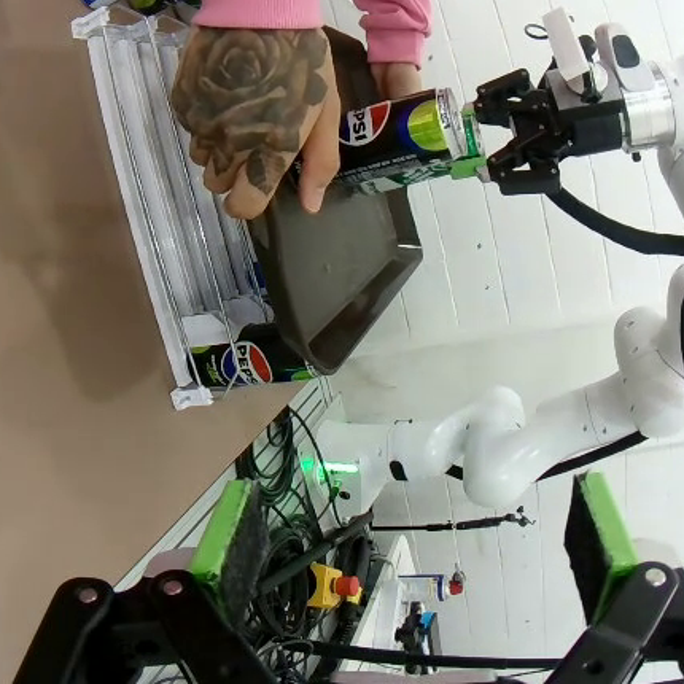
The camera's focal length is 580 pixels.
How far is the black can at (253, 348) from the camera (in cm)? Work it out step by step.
Real size ≈ 5.2 cm
Edges: (251, 324), (256, 383)
Apparent size = √((256 - 251)² + (383 - 324)²) = 59 px
Distance from the camera = focal length × real size / apparent size = 580 × 5.2 / 59 = 51.1 cm
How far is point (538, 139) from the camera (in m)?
0.49
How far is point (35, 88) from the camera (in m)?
0.41
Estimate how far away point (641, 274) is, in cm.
180.9
